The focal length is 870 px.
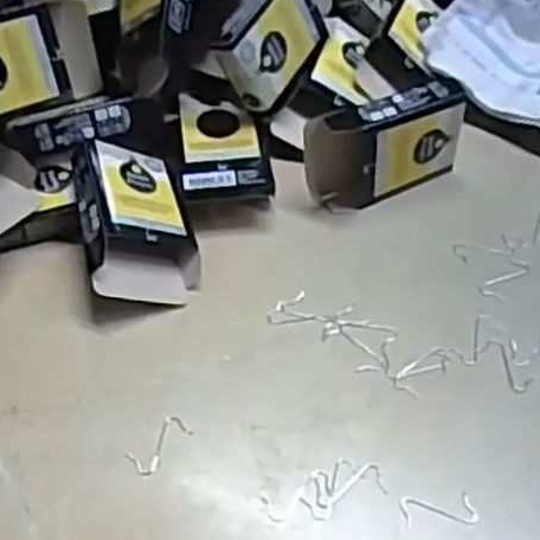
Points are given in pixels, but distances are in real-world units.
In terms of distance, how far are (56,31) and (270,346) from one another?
0.229m

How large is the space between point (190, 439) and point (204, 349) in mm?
58

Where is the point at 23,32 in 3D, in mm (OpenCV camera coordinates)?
(-139, -130, 522)

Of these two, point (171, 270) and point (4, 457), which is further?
point (171, 270)

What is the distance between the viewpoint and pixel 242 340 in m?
0.473

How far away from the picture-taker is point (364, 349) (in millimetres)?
468

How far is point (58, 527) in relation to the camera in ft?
1.302

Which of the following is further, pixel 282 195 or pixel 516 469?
pixel 282 195

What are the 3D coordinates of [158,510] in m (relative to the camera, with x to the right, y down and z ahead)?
(-0.053, 0.114, 0.403)

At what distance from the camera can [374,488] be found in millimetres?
411

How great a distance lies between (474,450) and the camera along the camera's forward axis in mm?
427

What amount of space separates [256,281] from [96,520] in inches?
6.56

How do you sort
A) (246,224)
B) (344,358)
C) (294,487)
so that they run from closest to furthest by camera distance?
1. (294,487)
2. (344,358)
3. (246,224)

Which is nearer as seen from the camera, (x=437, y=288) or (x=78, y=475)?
(x=78, y=475)

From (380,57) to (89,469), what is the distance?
12.75 inches

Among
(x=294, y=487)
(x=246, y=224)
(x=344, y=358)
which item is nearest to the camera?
(x=294, y=487)

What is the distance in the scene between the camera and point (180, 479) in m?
0.414

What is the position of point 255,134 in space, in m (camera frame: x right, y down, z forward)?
(-0.009, -0.080, 0.552)

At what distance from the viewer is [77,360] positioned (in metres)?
0.461

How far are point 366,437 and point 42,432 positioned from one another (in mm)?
163

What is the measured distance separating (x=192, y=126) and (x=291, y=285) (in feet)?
0.419

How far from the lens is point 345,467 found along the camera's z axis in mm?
419

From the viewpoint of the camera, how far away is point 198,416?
0.437 metres
